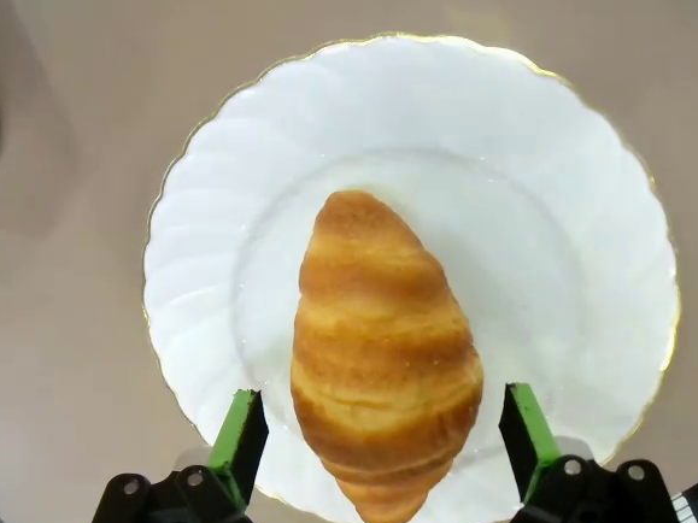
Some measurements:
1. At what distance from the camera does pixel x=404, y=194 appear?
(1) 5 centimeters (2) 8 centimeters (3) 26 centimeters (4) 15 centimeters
4
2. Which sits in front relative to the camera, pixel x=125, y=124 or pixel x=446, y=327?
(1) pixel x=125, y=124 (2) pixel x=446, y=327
2
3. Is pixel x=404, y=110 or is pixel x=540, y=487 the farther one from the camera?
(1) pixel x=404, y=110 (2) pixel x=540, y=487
1
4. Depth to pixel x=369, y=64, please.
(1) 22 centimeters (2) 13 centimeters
2
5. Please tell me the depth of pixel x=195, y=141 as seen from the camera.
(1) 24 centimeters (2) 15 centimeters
2
